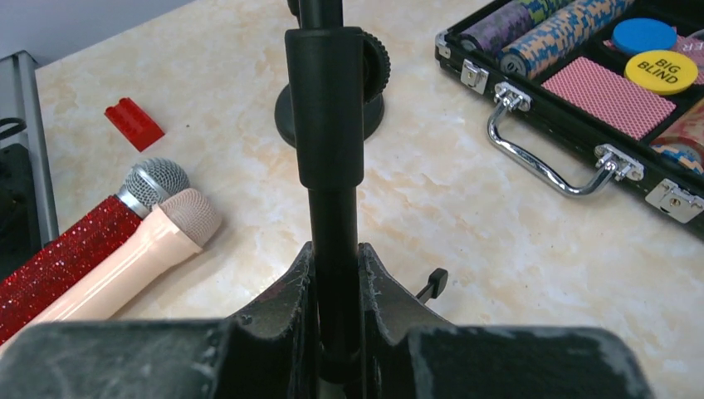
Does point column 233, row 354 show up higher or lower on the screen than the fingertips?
Lower.
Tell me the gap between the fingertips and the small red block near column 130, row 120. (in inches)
13.2 inches.
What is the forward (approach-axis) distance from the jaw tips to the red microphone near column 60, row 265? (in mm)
55 millimetres.
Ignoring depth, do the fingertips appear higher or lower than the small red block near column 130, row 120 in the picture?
Lower.
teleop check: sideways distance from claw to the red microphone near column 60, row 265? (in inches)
Left 8.4 inches.
